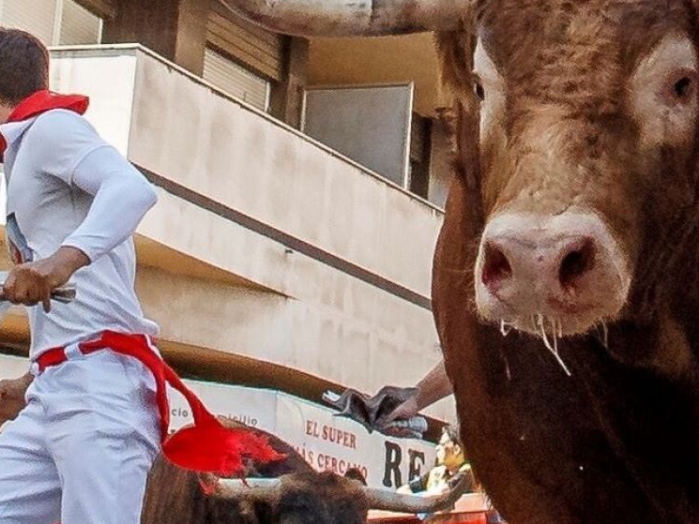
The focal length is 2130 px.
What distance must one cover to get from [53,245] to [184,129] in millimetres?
15967

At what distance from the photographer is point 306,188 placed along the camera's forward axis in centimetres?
2438

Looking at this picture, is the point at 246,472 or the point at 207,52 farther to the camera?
the point at 207,52

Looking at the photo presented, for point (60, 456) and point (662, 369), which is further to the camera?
point (60, 456)

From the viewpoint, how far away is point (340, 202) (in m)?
24.9

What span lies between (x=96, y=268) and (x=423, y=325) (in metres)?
20.1

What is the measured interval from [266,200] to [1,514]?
1737cm

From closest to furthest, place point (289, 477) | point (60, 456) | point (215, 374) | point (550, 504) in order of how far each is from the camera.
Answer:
point (550, 504) < point (60, 456) < point (289, 477) < point (215, 374)

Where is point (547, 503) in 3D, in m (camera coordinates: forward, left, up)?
(4.62, -0.43, -0.53)

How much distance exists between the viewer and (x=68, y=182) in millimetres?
6399

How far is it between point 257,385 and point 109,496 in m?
18.4

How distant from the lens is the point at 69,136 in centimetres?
639

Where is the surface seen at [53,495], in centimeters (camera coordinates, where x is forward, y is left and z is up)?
(647, 90, -71)

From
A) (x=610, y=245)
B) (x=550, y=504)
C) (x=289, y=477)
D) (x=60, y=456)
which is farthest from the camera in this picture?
(x=289, y=477)

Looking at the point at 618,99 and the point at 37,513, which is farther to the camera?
the point at 37,513

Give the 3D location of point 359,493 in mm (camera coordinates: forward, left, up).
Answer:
(10424, -50, -1136)

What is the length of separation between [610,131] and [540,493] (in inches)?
39.4

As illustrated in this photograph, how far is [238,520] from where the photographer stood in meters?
10.5

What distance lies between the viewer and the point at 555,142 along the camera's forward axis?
3874mm

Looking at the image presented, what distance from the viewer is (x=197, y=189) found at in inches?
887

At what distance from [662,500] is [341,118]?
22.5 m

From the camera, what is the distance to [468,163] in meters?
4.48

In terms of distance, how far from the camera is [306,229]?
24.4 metres
